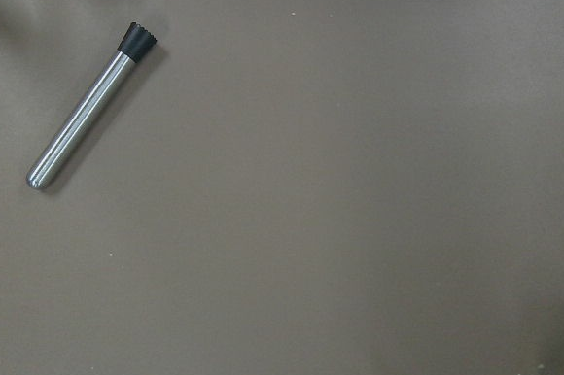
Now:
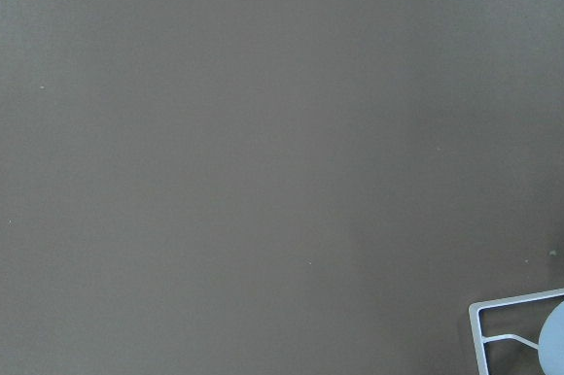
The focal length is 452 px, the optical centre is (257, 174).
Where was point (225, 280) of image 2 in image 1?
out of view
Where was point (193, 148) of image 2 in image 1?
[235, 297]
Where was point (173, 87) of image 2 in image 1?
[215, 247]
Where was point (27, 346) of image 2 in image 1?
out of view
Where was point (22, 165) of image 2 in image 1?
[98, 320]
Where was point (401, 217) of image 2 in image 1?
[409, 345]
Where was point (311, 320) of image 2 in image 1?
out of view
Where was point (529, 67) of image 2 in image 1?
[506, 211]
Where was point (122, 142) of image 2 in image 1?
[176, 296]
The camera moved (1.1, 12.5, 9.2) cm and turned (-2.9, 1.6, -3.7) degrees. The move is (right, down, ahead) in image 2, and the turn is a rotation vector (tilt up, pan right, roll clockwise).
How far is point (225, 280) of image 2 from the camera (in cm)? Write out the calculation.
Match in image 1: out of view, so can't triangulate
Depth ≈ 37.8 cm
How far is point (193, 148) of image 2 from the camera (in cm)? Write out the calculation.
Match in image 1: (235, 297)
Lens distortion: small
With the camera's turn undone = (235, 297) rotated by (2.9, -1.6, 3.7) degrees = (216, 271)
Shift in y = 271 − 148 = 123 px
Pixels from centre = 271 − 174 = 97 px
Depth = (focal length × move down − pixels from centre × move ahead) ÷ shift = (452 × 12.5 − 97 × 9.2) ÷ 123 = (5650 − 892.4) ÷ 123 = 4757.6 ÷ 123 = 38.7 cm
